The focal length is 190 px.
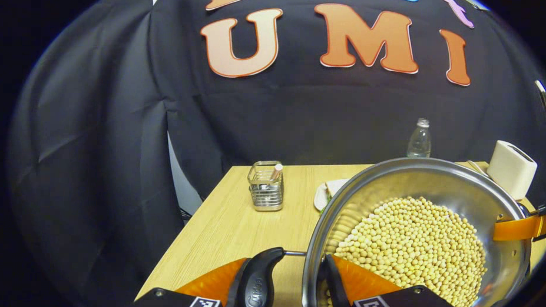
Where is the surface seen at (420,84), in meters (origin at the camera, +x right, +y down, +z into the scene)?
(0.470, -0.268, 0.434)

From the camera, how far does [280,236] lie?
1.113ft

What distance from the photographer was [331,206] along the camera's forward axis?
14.1 cm

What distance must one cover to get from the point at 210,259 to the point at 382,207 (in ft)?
1.01

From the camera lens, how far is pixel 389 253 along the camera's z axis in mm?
133

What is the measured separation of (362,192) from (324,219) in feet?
0.20

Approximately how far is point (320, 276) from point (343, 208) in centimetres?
7.1

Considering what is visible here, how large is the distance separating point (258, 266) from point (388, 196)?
16.7cm

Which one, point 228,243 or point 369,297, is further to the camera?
point 228,243

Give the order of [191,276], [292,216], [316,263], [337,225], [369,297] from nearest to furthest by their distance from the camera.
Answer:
[369,297] < [316,263] < [337,225] < [191,276] < [292,216]

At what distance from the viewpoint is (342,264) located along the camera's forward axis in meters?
0.10

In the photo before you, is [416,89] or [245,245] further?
[416,89]

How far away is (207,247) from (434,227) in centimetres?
38.3

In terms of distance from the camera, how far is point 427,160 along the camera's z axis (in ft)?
0.55

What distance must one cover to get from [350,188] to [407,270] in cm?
11.4

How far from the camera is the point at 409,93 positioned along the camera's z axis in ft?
1.52

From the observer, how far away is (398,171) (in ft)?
0.56

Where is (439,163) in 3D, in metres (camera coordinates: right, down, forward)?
(0.201, 0.009, 0.164)

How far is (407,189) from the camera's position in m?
0.18

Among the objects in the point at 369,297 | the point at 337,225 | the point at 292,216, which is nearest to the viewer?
the point at 369,297

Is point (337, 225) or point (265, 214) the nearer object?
point (337, 225)

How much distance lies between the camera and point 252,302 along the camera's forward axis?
0.07 metres

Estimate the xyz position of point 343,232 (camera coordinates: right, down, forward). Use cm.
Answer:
(6.8, 8.7, 15.9)
